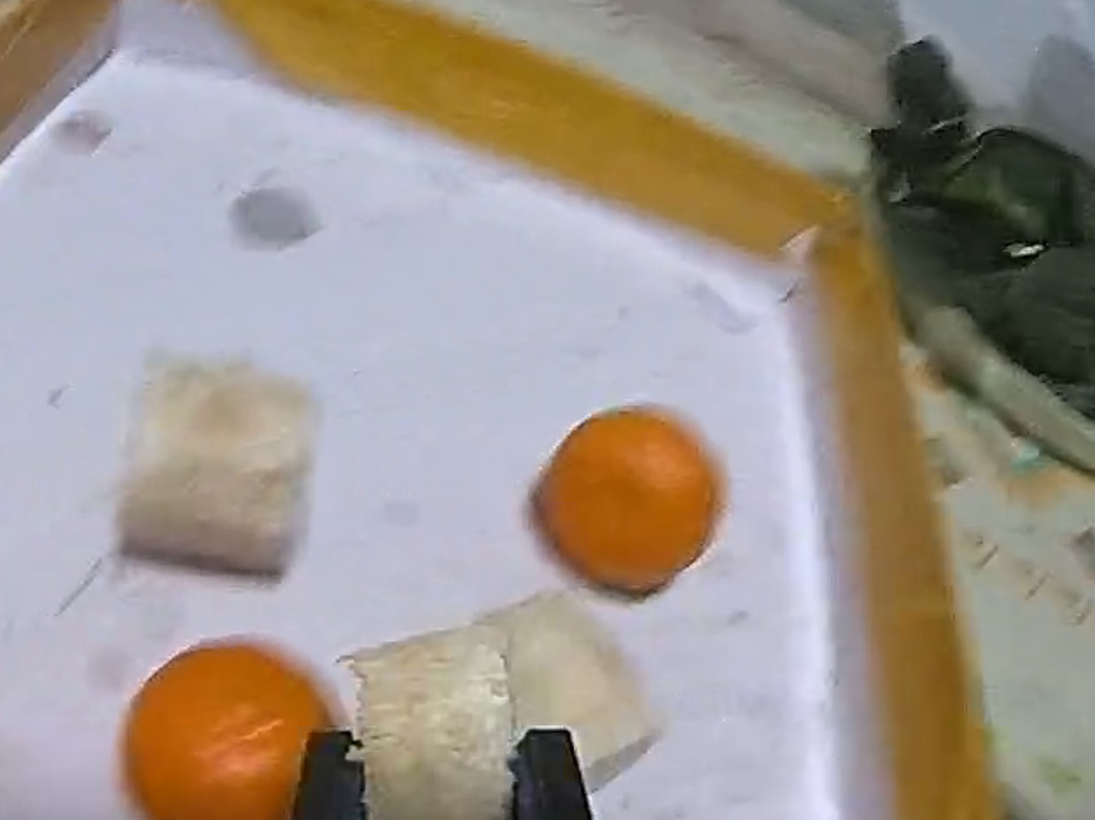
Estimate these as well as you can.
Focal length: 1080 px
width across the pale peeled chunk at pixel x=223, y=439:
2.9 centimeters
